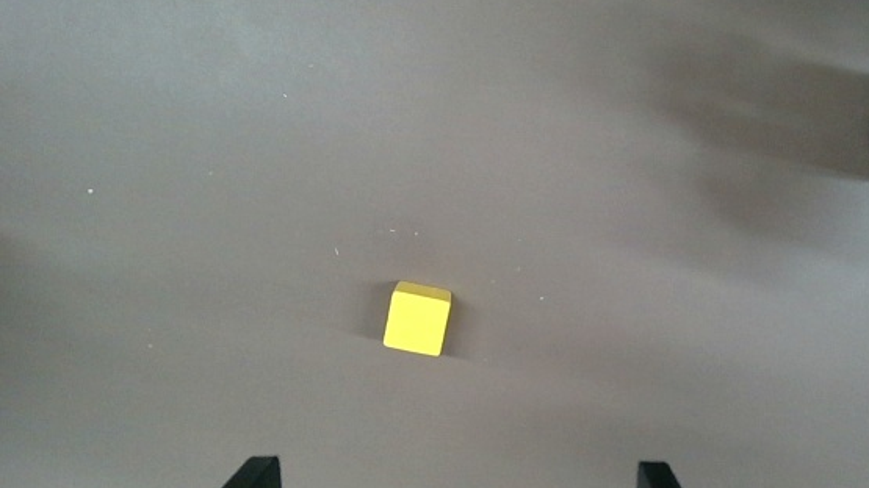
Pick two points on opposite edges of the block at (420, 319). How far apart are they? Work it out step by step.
Real span ≈ 5.3 cm
Edge pixels: (386, 313), (448, 324)
Apparent span = √((448 - 386)² + (324 - 313)²) = 63 px
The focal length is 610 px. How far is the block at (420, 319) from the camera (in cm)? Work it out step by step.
Distance = focal length · real span / apparent span = 610 · 5.3 / 63 = 51.3 cm
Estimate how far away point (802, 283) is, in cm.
58.1
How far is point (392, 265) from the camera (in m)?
0.555
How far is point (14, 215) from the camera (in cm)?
52.7
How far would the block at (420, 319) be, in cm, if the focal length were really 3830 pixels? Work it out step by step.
Distance = focal length · real span / apparent span = 3830 · 5.3 / 63 = 322.2 cm
